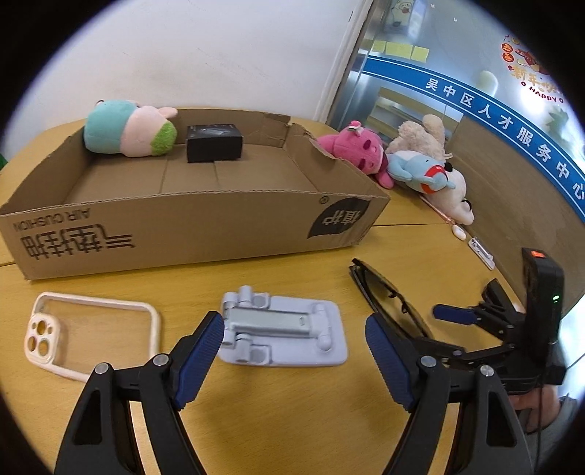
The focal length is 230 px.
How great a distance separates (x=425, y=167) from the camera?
0.448m

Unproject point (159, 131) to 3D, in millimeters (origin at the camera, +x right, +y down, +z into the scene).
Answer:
(-220, -200, 280)

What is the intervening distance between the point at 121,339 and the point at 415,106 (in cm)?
99.1

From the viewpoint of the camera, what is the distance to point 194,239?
178 millimetres

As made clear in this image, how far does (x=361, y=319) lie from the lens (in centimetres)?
21.9

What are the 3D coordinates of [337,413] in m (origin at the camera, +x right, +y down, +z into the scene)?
(0.034, 0.128, 0.143)

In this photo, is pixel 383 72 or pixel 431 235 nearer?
pixel 431 235

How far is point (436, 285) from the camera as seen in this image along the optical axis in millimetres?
299

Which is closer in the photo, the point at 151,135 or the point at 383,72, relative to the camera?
the point at 151,135

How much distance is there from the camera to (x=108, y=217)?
0.401 feet

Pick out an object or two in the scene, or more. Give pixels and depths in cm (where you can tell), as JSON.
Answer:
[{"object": "black box", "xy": [214, 143], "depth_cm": 32.6}, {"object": "sunglasses", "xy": [384, 296], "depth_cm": 25.3}, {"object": "clear phone case", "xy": [88, 338]}, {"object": "plush toy", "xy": [128, 128], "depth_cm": 24.3}, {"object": "cardboard box", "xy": [183, 227], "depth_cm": 16.2}, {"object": "light blue folding phone stand", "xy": [283, 338], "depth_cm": 16.7}]

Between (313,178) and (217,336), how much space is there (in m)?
0.341

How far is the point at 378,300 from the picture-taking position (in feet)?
0.805

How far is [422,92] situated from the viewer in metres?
0.574

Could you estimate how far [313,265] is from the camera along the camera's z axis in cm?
25.4

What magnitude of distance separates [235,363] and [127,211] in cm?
13.6

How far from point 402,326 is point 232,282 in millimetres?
190

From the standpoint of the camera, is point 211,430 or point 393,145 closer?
point 211,430
